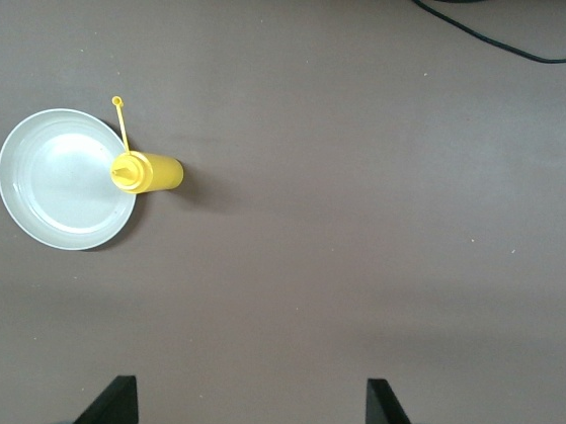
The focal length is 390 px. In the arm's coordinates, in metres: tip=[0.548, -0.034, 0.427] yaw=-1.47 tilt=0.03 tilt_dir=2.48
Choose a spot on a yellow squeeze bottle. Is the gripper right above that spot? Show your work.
Yellow squeeze bottle: at (138, 172)
Spot straight below the gripper: (276, 246)
Offset right in the image ≈ -0.145 m
Offset up in the image ≈ 0.104 m
Image right, in the arm's axes = (cos(yaw), sin(yaw)) = (cos(-1.47), sin(-1.47)) = (0.101, -0.995)
Image up, in the arm's axes = (-sin(yaw), cos(yaw)) = (0.995, 0.101)
Move = offset right × image right + offset up × image up = -0.145 × (0.101, -0.995) + 0.104 × (0.995, 0.101) = (0.089, 0.155) m
New position = tip + move = (0.548, -0.034) + (0.089, 0.155) = (0.637, 0.121) m
Distance to move = √(0.089² + 0.155²) = 0.179 m
Lined up (within 0.02 m)? 0.179 ≥ 0.02, so no
